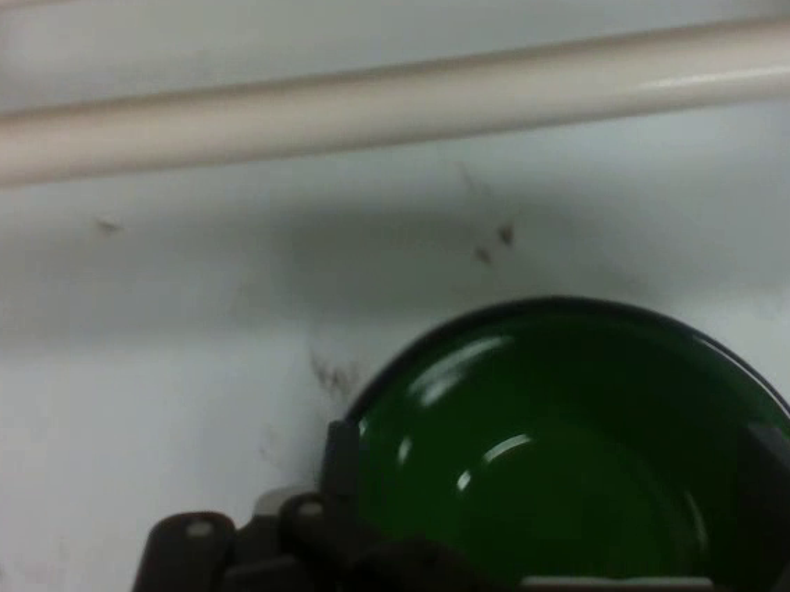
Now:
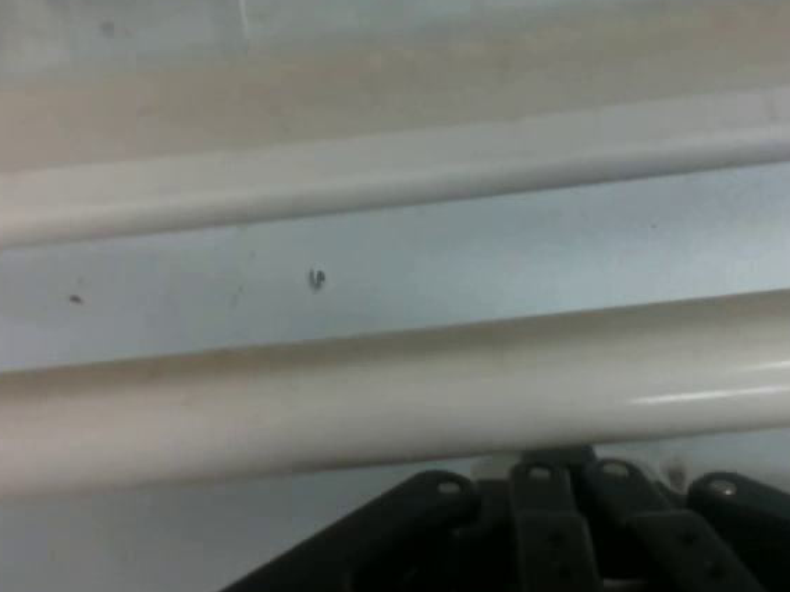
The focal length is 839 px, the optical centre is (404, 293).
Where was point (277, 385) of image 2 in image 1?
[153, 116]
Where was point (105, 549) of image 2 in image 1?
[103, 285]
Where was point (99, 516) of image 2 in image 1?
[99, 262]
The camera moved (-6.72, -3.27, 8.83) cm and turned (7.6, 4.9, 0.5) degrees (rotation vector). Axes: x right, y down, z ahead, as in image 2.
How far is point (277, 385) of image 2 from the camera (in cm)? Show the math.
In image 1: (153, 116)
Lens distortion: small
With the camera's turn undone = (153, 116) rotated by (-7.6, -4.9, -0.5) degrees = (77, 229)
Parallax in x = 77 - 277 = -200 px
Pixels from centre = 77 - 404 = -327 px
Depth = (focal length * move right - pixels from centre * move ahead) / parallax = (839 * (-6.72) - (-327) * 8.83) / (-200) = (-5638.08 - (-2887.41)) / (-200) = -2750.67 / (-200) = 13.8 cm
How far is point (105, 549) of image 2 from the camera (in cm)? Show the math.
In image 1: (103, 285)
Lens distortion: small
With the camera's turn undone = (103, 285) rotated by (-7.6, -4.9, -0.5) degrees = (17, 402)
Parallax in y = 402 - 549 = -147 px
Pixels from centre = 402 - 293 = 109 px
Depth = (focal length * move down - pixels from centre * move ahead) / parallax = (839 * (-3.27) - 109 * 8.83) / (-147) = (-2743.53 - 962.47) / (-147) = -3706 / (-147) = 25.2 cm
